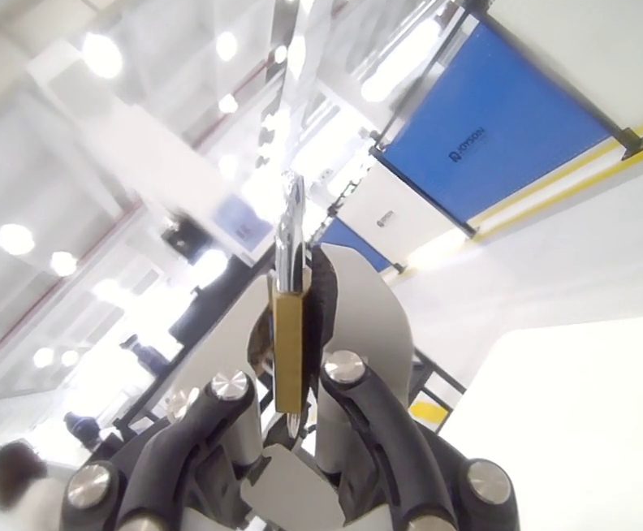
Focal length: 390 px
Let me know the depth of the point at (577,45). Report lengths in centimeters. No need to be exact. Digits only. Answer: 204
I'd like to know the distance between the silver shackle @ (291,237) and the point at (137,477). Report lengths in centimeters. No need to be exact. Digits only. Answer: 7
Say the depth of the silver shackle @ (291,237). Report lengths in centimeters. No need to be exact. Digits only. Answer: 11
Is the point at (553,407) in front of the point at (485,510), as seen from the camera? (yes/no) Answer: no
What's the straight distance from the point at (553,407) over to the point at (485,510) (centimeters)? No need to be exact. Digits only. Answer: 50
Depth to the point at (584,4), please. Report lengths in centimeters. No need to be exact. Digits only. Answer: 191
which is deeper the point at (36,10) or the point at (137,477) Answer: point at (36,10)
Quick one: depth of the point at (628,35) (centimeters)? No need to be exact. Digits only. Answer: 189
